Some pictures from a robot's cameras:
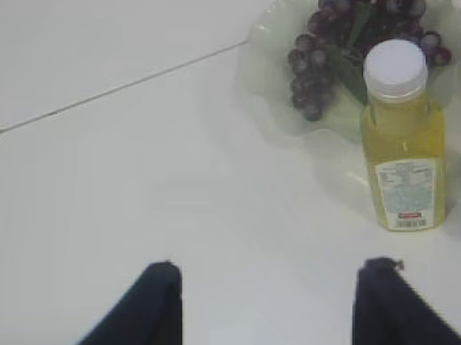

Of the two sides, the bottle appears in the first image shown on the right.
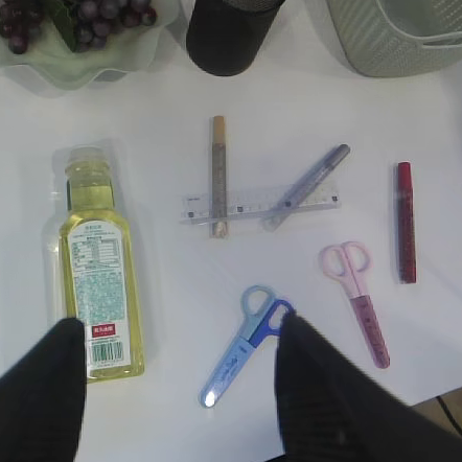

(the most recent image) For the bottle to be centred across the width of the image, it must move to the right.
